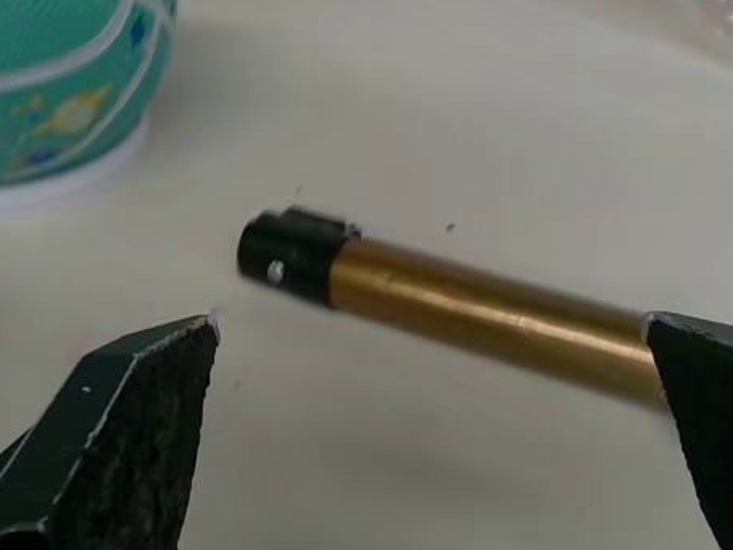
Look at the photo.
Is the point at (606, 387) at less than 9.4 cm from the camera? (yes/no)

no

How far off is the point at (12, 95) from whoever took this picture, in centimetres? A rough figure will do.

23

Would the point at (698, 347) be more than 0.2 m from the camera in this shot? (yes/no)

no

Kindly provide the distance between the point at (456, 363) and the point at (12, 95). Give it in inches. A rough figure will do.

7

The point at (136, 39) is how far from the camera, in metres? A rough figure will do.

0.26

